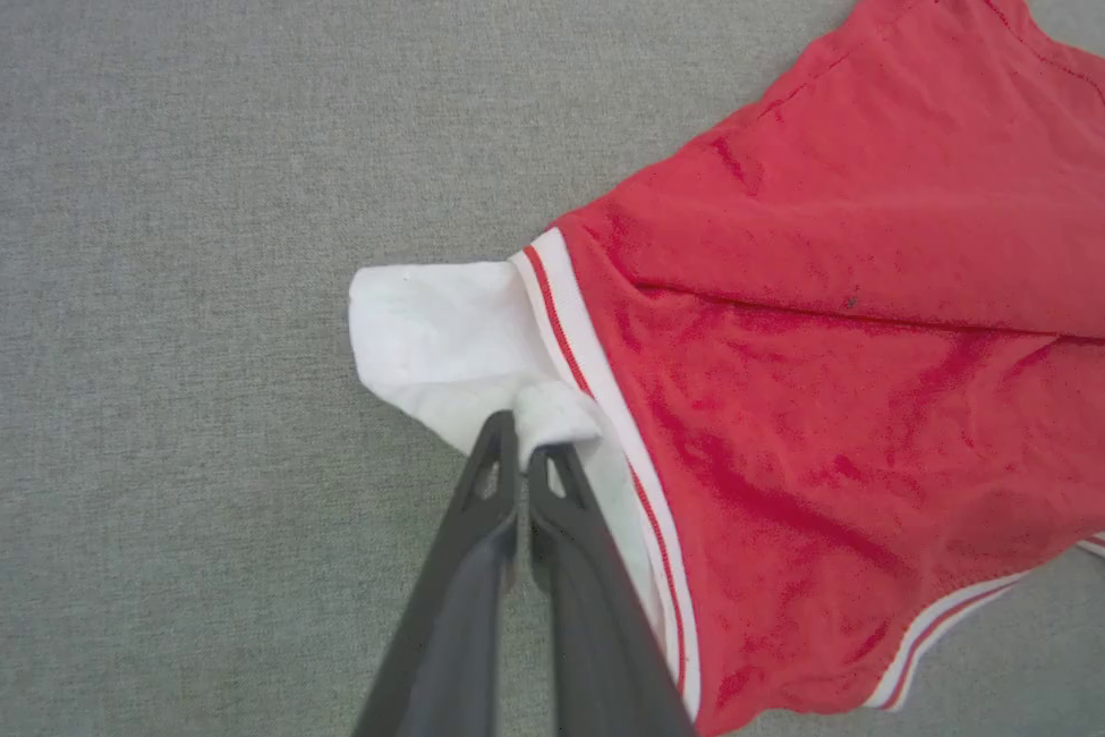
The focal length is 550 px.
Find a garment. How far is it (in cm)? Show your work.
Location: (855, 341)
Edges: (718, 125), (978, 607)
Size in pixels = sqrt((978 - 718)^2 + (607 - 125)^2) = 548 px
Physical size ≈ 19.9 cm
Depth = focal length * physical size / size in pixels = 550 * 19.9 / 548 = 20.0 cm
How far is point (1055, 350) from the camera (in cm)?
20.8
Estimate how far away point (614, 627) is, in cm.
6.2
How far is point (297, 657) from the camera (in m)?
0.162
